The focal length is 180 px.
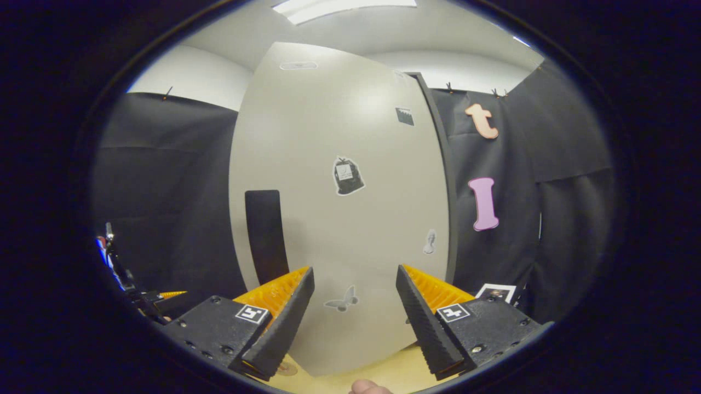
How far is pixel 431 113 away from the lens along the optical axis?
1.065 ft

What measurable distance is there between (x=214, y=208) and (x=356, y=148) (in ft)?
2.056

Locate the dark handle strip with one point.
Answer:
(265,235)

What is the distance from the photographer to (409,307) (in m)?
0.102

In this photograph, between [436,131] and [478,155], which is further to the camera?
[478,155]

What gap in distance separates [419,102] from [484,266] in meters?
0.929

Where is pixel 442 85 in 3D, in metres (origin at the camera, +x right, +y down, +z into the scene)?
(0.634, -0.928, 0.853)

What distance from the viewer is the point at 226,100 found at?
0.680 metres

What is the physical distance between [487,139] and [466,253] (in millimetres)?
743

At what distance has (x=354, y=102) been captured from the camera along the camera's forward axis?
23.1cm

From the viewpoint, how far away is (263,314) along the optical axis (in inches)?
2.44

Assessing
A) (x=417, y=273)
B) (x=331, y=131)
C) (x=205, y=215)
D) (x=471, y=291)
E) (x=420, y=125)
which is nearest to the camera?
(x=417, y=273)

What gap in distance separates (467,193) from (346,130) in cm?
82.4

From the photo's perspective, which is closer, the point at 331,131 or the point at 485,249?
the point at 331,131

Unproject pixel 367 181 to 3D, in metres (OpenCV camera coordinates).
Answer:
(0.021, -0.030, 0.234)

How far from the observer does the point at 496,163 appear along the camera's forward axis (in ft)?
2.364

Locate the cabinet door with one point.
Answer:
(339, 164)

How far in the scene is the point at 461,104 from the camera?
80.9cm

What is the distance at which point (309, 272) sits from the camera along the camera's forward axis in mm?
142
